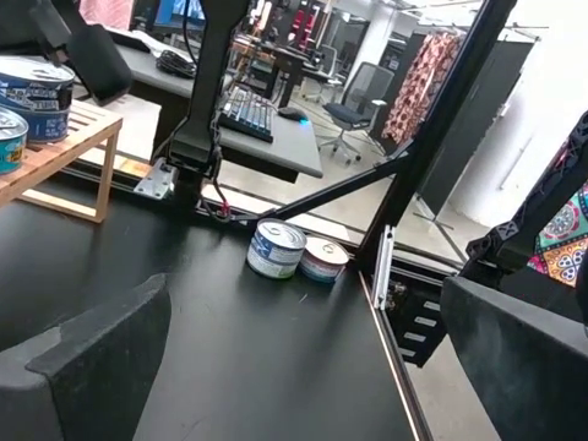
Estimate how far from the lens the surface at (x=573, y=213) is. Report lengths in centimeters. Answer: 243.4 centimeters
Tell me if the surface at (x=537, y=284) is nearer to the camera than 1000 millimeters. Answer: no
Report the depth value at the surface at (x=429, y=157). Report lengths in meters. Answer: 0.661 meters
